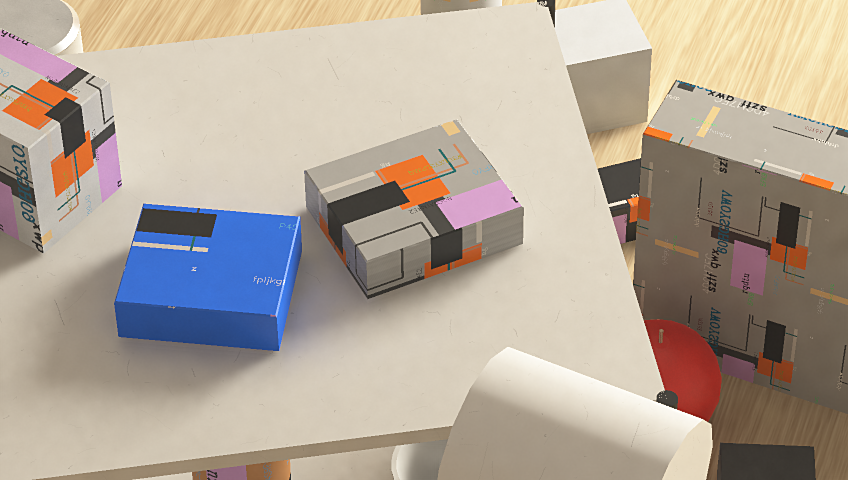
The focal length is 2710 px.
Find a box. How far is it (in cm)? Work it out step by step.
Position in the image: (413, 208)
Edges: (327, 238), (500, 176)
Apparent size = √((500 - 327)² + (238 - 176)²) = 184 px
Physical size ≈ 9.5 cm
Distance = focal length × physical size / apparent size = 2710 × 9.5 / 184 = 139.9 cm
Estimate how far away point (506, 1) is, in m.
2.05
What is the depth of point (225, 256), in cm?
136.9
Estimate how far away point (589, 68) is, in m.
1.90
